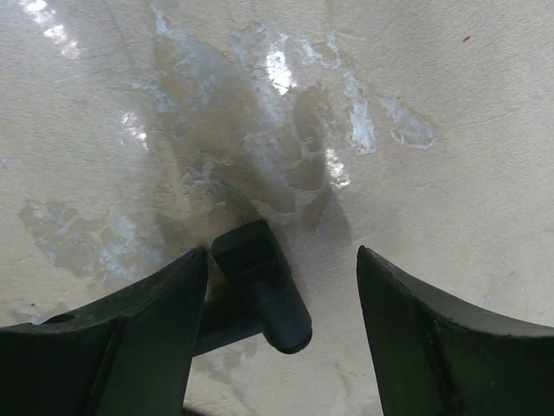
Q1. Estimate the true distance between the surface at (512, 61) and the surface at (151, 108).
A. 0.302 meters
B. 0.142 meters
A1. B

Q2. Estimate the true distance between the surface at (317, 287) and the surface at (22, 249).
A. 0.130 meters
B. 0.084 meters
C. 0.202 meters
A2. A

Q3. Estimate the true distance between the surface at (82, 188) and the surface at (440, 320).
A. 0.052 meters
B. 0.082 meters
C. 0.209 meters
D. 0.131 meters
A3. D

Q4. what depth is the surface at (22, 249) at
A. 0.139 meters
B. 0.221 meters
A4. A

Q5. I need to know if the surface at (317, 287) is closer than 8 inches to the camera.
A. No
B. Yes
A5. B

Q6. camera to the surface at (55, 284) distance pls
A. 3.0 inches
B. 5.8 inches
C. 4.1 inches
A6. B

